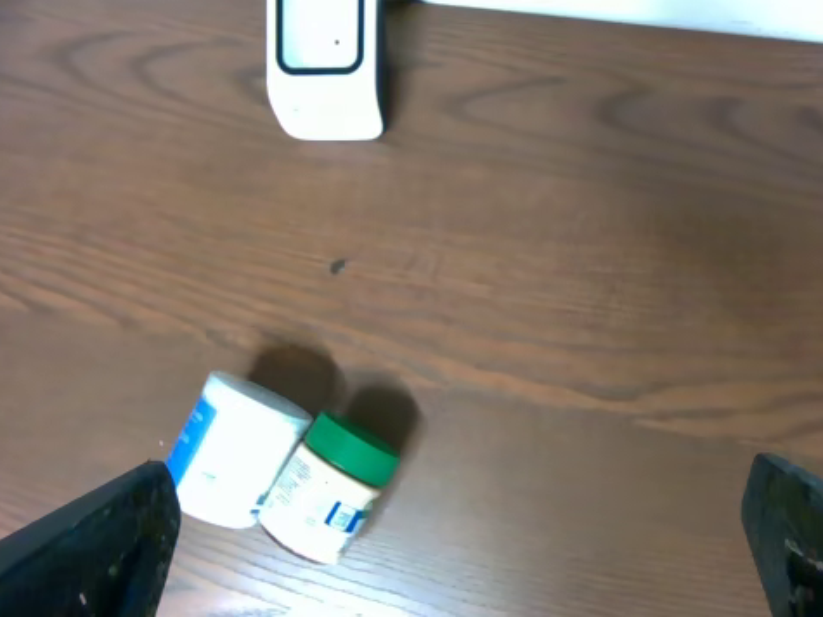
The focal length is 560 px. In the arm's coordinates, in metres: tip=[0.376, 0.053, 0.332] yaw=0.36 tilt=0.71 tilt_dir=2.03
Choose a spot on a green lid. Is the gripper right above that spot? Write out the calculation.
Green lid: pixel (357, 453)
Spot straight below the gripper: (491, 475)
Error right in the picture ≈ -0.089 m
Error up in the picture ≈ 0.015 m
Picture right, in the arm's axes = (cos(yaw), sin(yaw)) = (cos(0.36), sin(0.36)) = (0.936, 0.352)
Picture up, in the arm's axes = (-sin(yaw), cos(yaw)) = (-0.352, 0.936)
Move = error right × picture right + error up × picture up = -0.089 × (0.936, 0.352) + 0.015 × (-0.352, 0.936) = (-0.089, -0.017) m
New position = tip + move = (0.376, 0.053) + (-0.089, -0.017) = (0.287, 0.036) m
Distance to move = √((-0.089)² + (-0.017)²) = 0.091 m
Lined up (within 0.02 m)? 0.091 ≥ 0.02, so no
